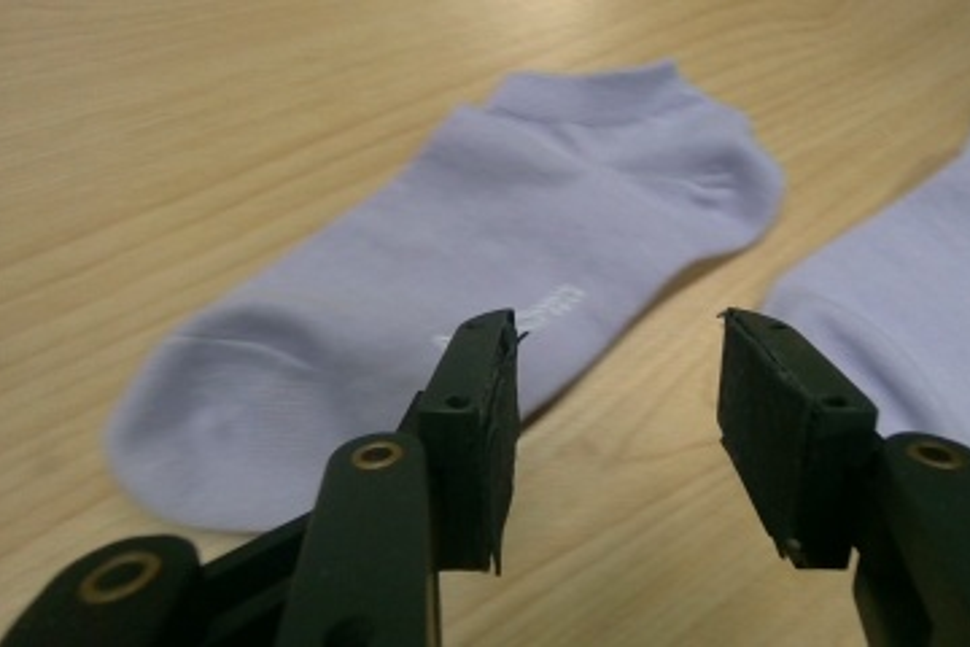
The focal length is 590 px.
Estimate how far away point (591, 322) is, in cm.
15.5
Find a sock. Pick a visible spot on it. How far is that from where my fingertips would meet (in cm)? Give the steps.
Where the fingertips would meet: at (610, 362), depth ≈ 11.4 cm
Sock: at (575, 190), depth ≈ 17.2 cm
Forward = object depth − fingertip depth = 17.2 − 11.4 = 5.8 cm
Right of the fingertips ≈ -0.5 cm
Down from the fingertips ≈ -4.7 cm
Distance = √(forward² + right² + down²) = √(5.8² + (-0.5)² + (-4.7)²) = 7.5 cm
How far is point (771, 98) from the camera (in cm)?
20.5
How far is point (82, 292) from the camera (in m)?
0.154
